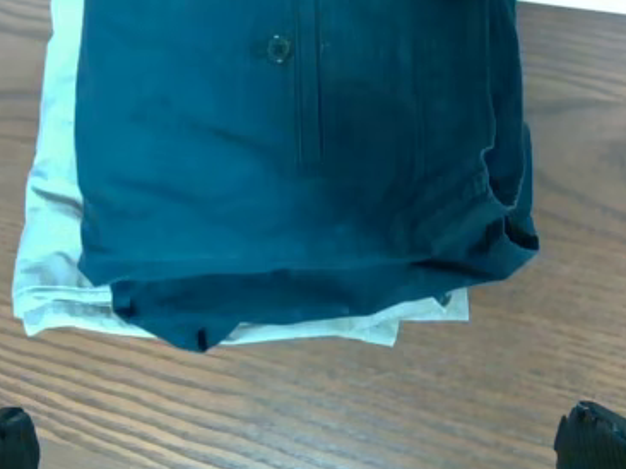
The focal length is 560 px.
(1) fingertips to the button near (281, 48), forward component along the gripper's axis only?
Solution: ~243 millimetres.
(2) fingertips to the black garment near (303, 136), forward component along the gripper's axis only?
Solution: ~216 millimetres.
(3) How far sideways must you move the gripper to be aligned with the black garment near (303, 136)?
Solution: Right 3 millimetres.
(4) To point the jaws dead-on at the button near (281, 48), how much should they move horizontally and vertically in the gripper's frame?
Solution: Left 9 millimetres and up 33 millimetres.
